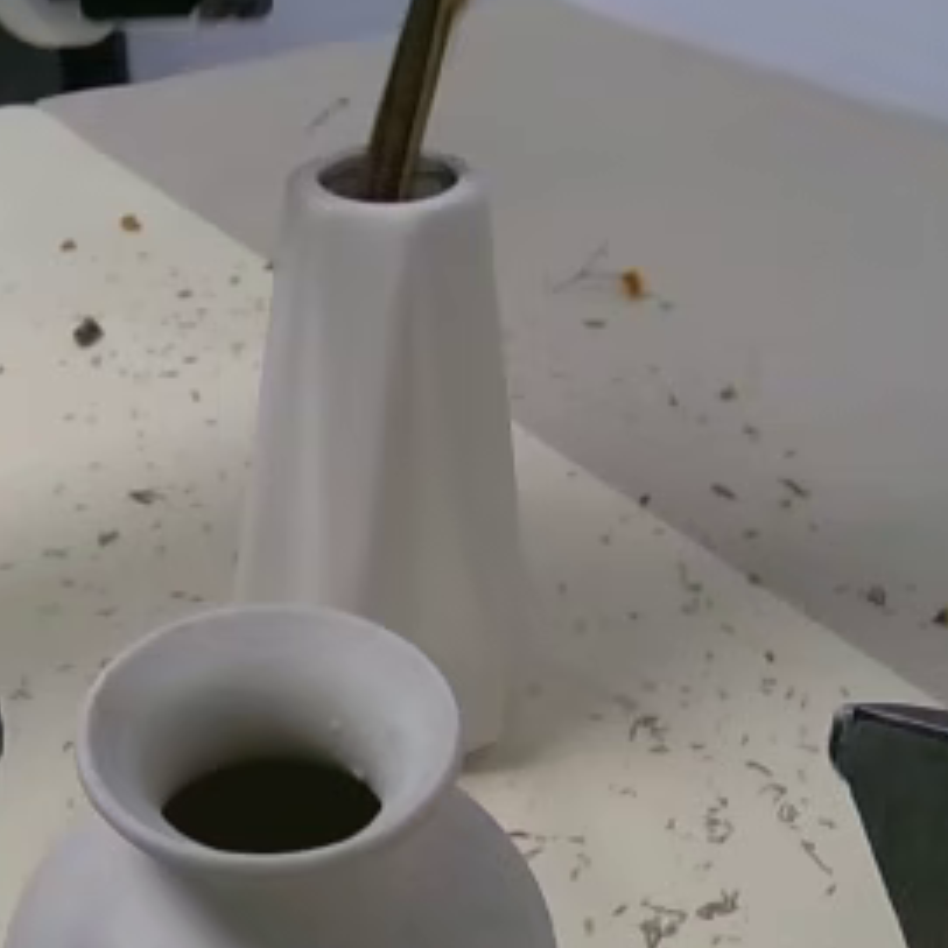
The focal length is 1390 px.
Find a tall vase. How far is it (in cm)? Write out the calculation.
Location: (393, 428)
Edges: (253, 454), (512, 454)
Size in pixels = 512 - 253 = 259 px
Real size ≈ 6.0 cm
Distance = focal length * real size / size in pixels = 1390 * 6.0 / 259 = 32.2 cm
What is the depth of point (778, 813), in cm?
34.2
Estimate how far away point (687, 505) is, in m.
0.450
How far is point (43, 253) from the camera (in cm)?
62.0
